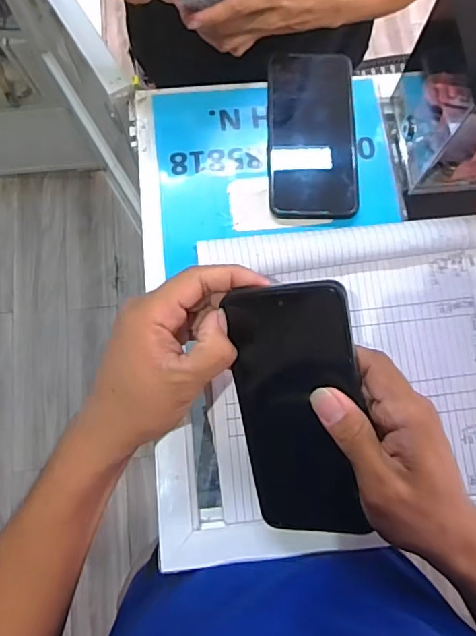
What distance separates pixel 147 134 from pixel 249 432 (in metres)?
0.285

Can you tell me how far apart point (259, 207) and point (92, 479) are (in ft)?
0.840

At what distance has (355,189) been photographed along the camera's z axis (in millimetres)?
443

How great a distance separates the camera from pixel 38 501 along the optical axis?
0.333 m

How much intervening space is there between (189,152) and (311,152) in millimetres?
110

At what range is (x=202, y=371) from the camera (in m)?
0.307

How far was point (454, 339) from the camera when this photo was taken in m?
0.415

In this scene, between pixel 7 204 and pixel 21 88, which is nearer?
pixel 21 88

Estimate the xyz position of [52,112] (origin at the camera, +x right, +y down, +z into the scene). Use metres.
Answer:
(-0.584, -0.647, 1.587)

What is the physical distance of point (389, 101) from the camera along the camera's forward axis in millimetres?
468

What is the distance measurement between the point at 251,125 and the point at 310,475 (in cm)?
31.0

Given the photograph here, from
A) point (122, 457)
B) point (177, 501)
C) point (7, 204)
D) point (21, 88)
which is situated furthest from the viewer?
point (7, 204)

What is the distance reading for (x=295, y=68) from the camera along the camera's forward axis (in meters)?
0.468

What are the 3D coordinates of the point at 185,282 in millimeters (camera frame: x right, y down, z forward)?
(-32, -22, 315)

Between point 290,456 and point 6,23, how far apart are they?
3.710ft

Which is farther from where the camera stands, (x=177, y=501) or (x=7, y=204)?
(x=7, y=204)

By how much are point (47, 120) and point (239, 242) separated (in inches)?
56.83

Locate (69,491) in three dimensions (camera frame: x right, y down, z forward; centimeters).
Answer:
(-10.5, 10.8, 32.7)

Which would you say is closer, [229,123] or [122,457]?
[122,457]

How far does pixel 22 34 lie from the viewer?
3.557ft

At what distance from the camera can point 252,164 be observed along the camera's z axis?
0.457 metres

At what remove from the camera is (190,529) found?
0.390 meters

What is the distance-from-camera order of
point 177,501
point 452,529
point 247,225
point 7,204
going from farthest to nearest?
point 7,204
point 247,225
point 177,501
point 452,529
